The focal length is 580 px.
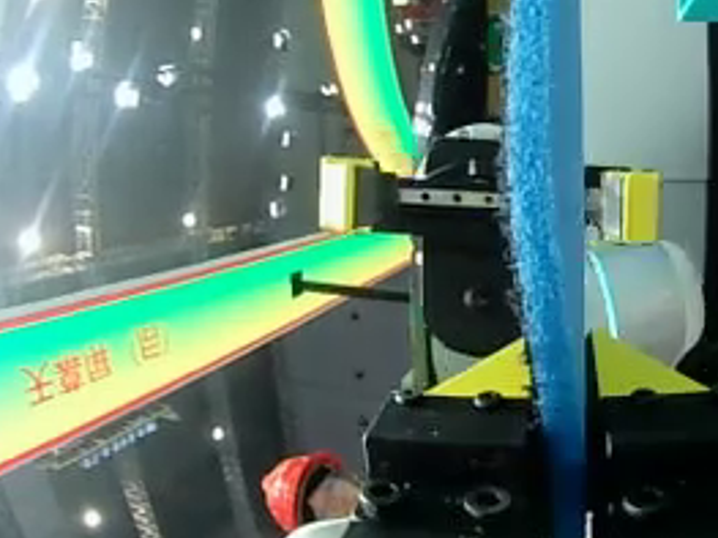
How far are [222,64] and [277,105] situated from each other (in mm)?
943

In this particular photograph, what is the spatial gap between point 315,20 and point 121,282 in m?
4.020

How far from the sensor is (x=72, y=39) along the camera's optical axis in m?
4.807

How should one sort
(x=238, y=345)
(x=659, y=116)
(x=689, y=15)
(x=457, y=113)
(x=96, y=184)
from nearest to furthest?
(x=689, y=15) → (x=659, y=116) → (x=457, y=113) → (x=96, y=184) → (x=238, y=345)

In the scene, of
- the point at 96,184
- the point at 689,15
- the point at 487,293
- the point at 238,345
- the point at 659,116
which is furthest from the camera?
the point at 238,345

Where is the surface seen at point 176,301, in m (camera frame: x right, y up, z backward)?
(-1.956, -0.421, -5.949)

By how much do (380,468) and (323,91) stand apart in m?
7.239

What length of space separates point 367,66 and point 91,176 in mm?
3451

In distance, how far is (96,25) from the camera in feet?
16.268

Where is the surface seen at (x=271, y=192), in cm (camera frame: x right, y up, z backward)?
(-109.1, 88.4, -709.8)

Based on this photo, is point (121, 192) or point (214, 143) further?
point (214, 143)

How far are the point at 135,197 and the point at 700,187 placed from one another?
5179mm

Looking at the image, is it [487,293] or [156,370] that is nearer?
[487,293]

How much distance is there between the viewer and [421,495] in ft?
0.267

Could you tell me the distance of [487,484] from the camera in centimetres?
7.9

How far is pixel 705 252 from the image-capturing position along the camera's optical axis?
2291 mm

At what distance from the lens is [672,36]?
2141 mm

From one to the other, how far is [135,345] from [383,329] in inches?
113.22

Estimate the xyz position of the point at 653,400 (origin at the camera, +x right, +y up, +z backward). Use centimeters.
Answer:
(4.4, -2.3, -8.2)

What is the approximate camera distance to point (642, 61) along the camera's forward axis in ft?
7.228

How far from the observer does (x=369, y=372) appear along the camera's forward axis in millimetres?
6972

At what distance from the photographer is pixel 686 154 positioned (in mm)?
2229
